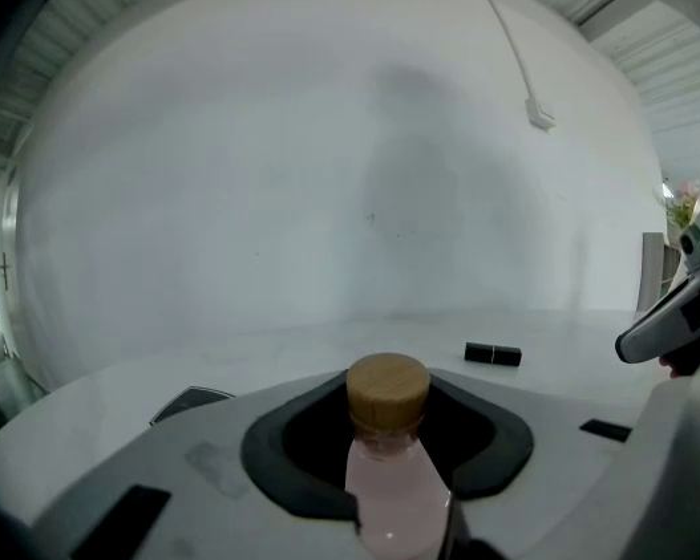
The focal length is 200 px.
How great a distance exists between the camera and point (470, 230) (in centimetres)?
38.3

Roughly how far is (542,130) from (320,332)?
0.804 metres

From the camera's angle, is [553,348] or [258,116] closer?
[553,348]

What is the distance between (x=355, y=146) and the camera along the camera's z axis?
0.360m

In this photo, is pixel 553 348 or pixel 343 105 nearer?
pixel 553 348

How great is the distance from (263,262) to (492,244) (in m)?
0.502

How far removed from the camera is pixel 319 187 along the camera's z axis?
37.4 centimetres

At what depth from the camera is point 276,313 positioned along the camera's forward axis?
0.412m

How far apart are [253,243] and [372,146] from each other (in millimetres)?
312

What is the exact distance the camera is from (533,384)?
154 millimetres

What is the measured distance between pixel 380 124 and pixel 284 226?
29.2cm

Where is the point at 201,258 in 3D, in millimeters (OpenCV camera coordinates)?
(-326, -45, 395)

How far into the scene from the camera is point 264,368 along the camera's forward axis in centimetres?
25.4

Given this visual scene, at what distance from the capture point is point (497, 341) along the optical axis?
0.850 ft

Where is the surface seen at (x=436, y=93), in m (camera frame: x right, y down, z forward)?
(0.187, -0.440, 0.333)

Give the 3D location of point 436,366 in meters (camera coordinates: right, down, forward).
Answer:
(0.105, 0.111, 0.225)

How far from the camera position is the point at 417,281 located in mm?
402

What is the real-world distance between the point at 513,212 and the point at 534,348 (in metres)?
0.333

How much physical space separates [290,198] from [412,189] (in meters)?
0.247

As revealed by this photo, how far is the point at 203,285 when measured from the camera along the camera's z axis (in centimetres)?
40.4
